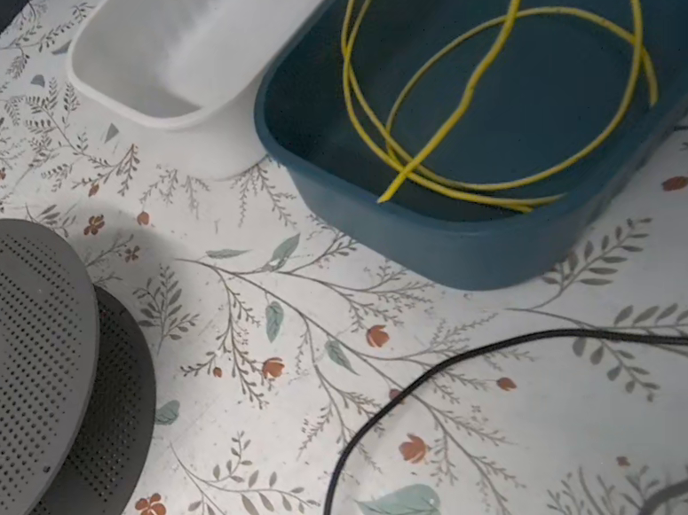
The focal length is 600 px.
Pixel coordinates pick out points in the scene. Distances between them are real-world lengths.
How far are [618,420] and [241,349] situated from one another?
165 mm

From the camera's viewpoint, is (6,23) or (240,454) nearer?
(240,454)

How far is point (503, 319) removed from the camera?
1.007 feet

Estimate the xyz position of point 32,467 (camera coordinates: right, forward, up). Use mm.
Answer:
(-134, 229, -86)

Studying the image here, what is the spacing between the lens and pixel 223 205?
379 mm

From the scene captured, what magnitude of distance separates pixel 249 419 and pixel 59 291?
0.116m

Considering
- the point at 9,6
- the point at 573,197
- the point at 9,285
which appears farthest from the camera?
the point at 9,6

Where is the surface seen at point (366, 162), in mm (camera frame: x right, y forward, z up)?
(7, 366, 48)

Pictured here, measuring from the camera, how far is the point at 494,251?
0.871ft

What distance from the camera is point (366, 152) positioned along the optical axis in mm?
370

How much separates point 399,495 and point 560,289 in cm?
11.3

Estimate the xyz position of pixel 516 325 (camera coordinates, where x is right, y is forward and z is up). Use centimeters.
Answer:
(7.1, 30.5, -3.1)

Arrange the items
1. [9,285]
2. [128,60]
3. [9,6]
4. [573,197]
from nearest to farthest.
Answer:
[573,197] < [9,285] < [128,60] < [9,6]

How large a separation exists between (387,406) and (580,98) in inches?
6.94

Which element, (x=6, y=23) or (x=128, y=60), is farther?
(x=6, y=23)

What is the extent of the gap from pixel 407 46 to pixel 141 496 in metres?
0.289

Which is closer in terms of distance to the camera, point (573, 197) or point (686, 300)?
point (573, 197)

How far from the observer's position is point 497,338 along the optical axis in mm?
303

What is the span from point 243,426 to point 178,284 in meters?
0.099

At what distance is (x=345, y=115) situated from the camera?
1.237 feet

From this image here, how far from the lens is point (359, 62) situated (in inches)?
14.81

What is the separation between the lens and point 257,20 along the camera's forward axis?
462mm

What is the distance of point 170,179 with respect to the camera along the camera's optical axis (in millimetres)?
400
